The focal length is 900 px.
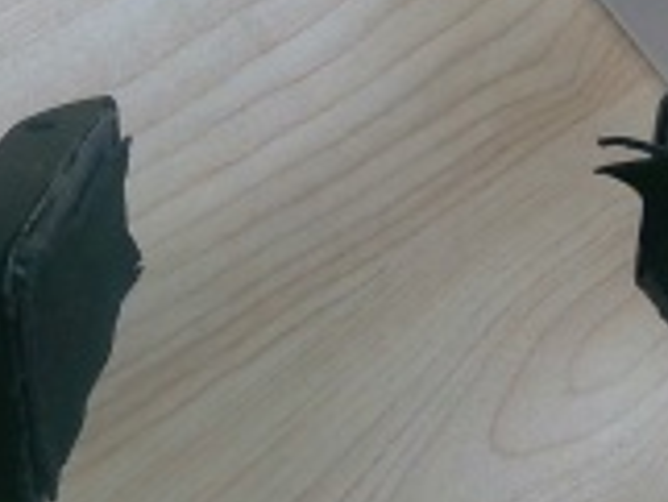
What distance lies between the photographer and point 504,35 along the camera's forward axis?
0.212 meters

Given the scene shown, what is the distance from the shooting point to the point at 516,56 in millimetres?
211

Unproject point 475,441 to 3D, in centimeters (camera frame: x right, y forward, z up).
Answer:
(3.0, 19.4, -4.0)

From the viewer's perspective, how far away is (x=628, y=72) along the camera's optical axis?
215 millimetres

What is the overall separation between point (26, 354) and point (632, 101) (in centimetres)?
17.4

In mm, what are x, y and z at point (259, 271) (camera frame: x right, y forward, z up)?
(-16, 193, -4)

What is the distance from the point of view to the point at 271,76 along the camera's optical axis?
20.2cm

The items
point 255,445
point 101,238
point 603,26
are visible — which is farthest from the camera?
point 603,26

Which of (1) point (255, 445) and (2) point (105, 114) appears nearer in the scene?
(2) point (105, 114)

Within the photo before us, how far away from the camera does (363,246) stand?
198mm

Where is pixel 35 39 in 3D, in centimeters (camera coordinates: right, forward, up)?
(-6.6, 19.5, 4.7)

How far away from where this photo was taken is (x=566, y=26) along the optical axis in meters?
0.215

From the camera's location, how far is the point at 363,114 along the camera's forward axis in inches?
8.00

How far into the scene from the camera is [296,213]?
0.645 ft

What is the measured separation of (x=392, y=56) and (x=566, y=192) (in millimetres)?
51

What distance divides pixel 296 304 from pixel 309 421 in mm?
24

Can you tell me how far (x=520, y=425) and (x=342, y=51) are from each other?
3.60 inches

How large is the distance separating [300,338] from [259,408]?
0.055 feet

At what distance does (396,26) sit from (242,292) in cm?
7.2

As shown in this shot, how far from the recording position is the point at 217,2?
20.3 cm

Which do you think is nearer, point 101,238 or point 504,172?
point 101,238

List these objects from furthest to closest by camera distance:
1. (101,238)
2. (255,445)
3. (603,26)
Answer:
(603,26)
(255,445)
(101,238)

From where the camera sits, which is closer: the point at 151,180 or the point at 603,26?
the point at 151,180
